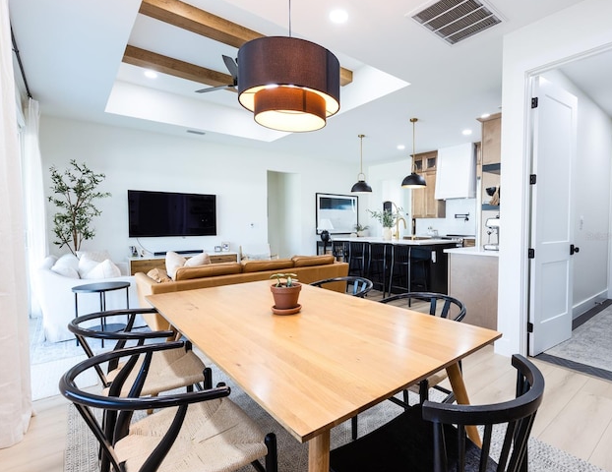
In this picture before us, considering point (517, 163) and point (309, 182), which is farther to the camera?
point (309, 182)

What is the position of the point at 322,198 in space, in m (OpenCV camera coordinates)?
(0.40, -0.93, 7.97)

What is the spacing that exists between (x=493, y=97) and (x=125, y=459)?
4831 mm

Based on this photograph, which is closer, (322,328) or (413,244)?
(322,328)

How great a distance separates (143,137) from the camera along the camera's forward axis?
5.64m

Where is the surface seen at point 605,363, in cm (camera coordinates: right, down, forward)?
(249, 106, 266)

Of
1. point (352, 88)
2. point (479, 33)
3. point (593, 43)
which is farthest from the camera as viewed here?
point (352, 88)

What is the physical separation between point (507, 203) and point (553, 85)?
45.8 inches

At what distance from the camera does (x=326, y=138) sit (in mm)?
5962

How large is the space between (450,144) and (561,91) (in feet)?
11.8

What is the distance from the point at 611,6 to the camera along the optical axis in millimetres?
2187

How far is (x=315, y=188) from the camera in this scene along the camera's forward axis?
7.86 m

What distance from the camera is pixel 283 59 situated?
4.57 feet

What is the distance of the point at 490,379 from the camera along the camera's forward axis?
8.02 feet

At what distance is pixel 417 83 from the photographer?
3580 millimetres

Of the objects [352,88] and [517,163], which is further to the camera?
[352,88]

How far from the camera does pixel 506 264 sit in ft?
9.16

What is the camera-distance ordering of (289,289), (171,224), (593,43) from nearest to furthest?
(289,289), (593,43), (171,224)

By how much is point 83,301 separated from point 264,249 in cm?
376

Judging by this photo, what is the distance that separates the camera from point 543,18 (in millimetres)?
2485

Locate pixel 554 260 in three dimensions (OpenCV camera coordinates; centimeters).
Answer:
(226, 22, 292)

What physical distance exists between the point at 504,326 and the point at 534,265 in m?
0.59

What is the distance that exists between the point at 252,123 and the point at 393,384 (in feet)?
19.2
